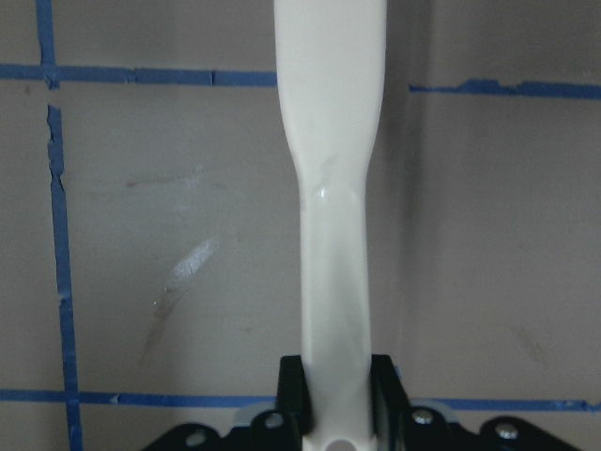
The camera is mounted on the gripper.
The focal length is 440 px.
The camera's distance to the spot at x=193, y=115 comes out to 11.8 inches.
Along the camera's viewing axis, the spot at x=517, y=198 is 12.3 inches out.
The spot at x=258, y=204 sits 12.2 inches from the camera.
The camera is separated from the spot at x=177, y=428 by 4.2 inches.
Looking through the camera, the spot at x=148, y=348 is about 13.0 inches away.
